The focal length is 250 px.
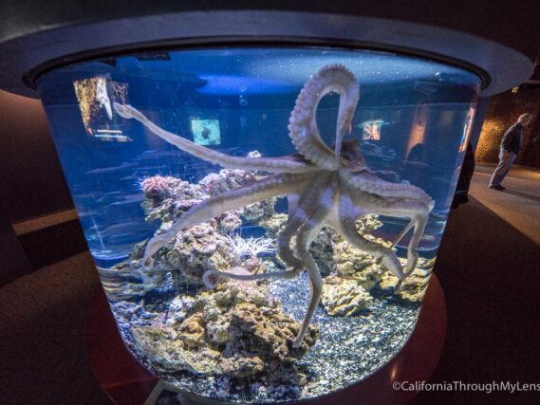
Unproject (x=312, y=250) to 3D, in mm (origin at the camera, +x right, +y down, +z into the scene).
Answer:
(396, 444, 2255)

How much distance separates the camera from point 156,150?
1413 millimetres

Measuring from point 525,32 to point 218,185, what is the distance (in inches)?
79.5

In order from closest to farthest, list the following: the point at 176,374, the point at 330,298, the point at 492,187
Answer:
the point at 176,374 < the point at 330,298 < the point at 492,187

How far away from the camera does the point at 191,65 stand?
3.50 ft

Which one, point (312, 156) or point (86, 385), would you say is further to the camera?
point (86, 385)

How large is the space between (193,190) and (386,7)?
1827 mm

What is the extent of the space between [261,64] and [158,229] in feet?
5.05

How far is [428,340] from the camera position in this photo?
1634 millimetres

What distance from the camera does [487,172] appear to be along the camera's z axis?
359 inches

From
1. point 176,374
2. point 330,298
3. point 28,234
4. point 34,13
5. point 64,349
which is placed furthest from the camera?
point 28,234

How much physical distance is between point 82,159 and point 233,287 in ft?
3.68

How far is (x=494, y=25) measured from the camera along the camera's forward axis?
76cm

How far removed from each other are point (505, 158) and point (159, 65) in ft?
26.6

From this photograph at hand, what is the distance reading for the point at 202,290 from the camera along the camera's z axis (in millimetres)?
1770

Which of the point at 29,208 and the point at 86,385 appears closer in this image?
the point at 86,385

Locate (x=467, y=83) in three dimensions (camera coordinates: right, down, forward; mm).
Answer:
(1015, -608, 1227)

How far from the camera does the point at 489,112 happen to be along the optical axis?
1123cm

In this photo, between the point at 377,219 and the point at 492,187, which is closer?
the point at 377,219

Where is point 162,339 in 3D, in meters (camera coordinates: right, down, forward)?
(-0.61, 0.79, 1.46)

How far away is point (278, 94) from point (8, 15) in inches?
38.0

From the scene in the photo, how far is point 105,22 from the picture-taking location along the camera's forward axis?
2.22 feet

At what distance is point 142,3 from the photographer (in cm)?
63
